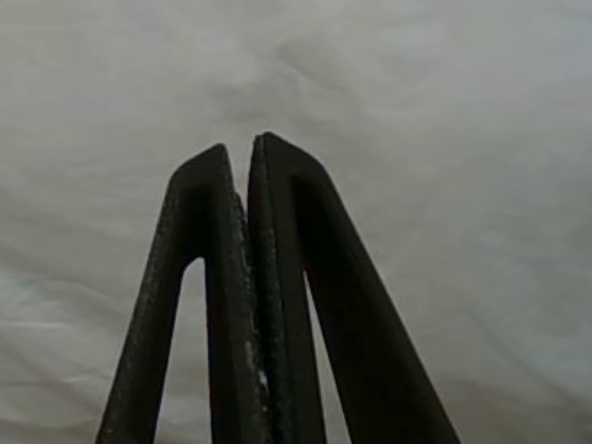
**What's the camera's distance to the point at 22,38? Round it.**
approximately 0.51 m

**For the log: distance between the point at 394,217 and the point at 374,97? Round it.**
approximately 0.07 m

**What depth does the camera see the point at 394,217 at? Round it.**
approximately 0.54 m

